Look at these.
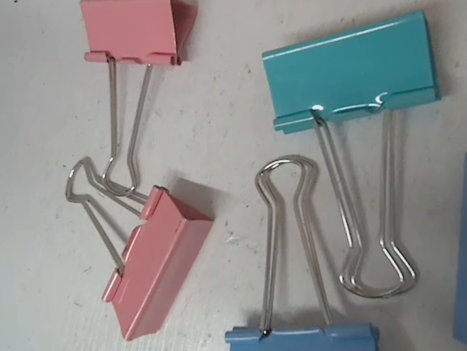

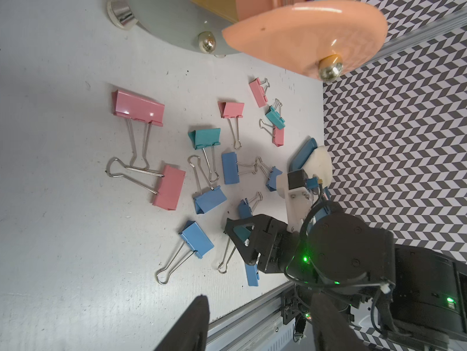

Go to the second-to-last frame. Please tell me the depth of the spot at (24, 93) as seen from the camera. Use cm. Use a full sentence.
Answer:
The depth of the spot at (24, 93) is 21.8 centimeters.
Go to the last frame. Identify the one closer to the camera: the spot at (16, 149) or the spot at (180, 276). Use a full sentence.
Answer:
Between the spot at (180, 276) and the spot at (16, 149), the nearer to the camera turns out to be the spot at (16, 149).
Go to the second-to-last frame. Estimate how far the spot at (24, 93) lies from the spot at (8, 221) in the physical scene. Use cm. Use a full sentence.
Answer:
As the crow flies, the spot at (8, 221) to the spot at (24, 93) is 6.0 centimeters.
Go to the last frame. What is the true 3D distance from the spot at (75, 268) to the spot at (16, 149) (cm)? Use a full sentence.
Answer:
The segment joining the spot at (75, 268) and the spot at (16, 149) has a length of 11.0 centimeters.
